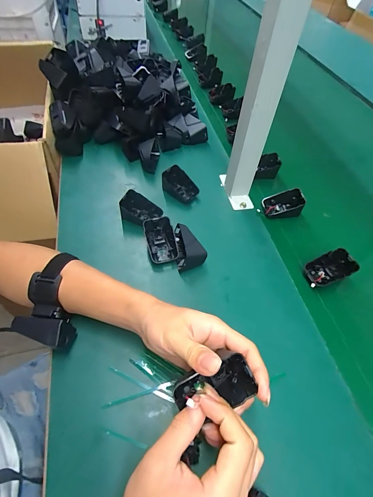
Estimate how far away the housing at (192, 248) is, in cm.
44.8
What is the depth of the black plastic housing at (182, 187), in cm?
53.4
